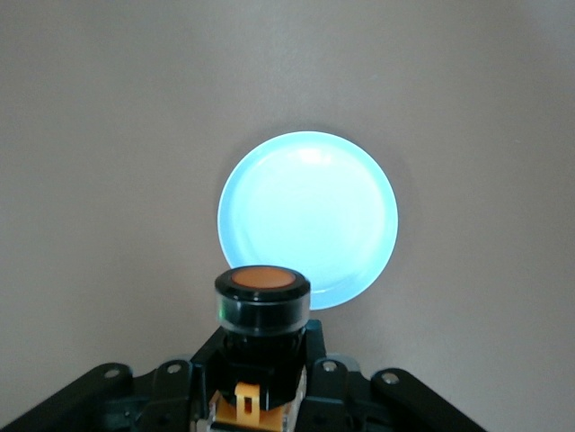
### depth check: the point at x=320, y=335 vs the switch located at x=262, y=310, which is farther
point at x=320, y=335

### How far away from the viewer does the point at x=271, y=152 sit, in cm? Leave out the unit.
36.5

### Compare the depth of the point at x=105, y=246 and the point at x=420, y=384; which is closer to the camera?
point at x=420, y=384

